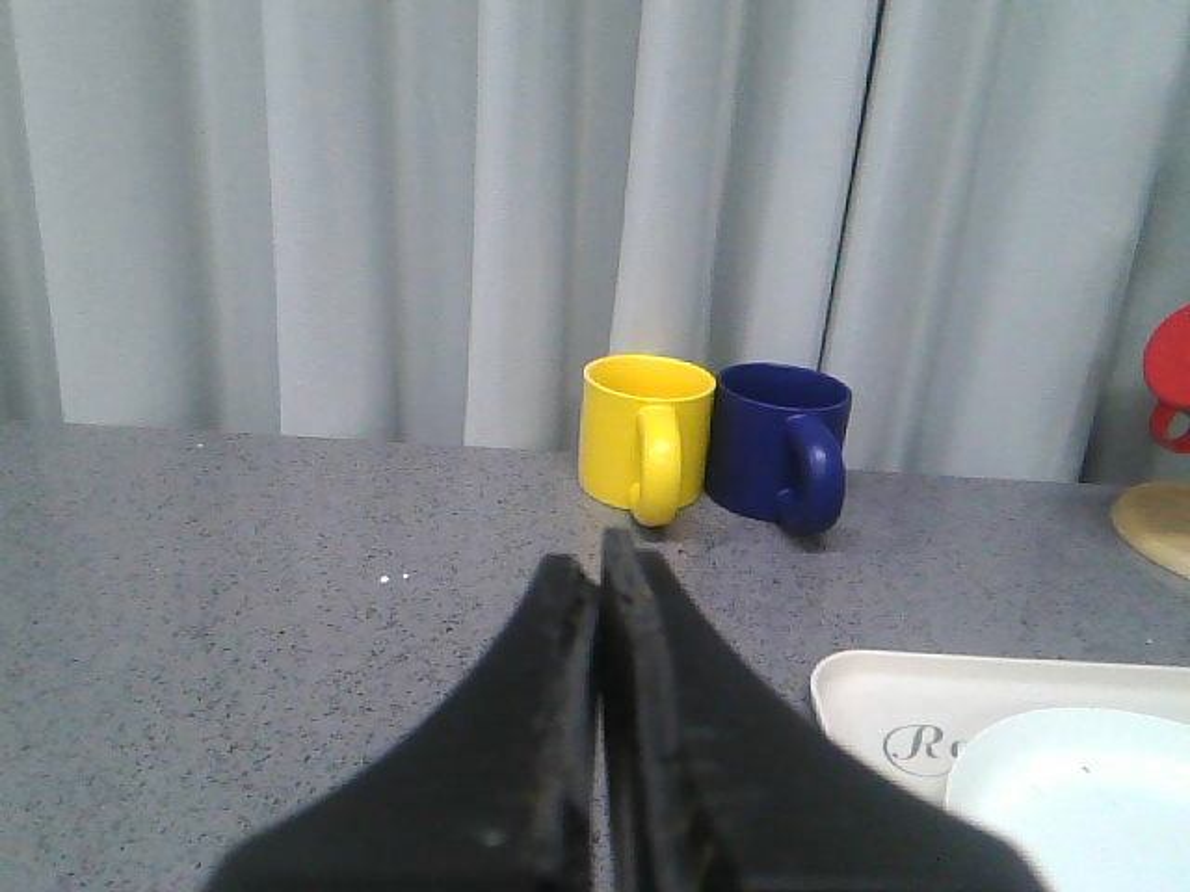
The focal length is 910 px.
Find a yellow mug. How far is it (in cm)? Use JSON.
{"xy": [646, 404], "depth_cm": 57.2}
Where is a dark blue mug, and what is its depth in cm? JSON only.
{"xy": [778, 419], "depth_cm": 57.1}
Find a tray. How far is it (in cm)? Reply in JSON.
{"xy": [902, 710], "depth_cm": 42.9}
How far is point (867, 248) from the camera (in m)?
0.617
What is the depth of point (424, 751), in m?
0.071
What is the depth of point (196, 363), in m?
0.687
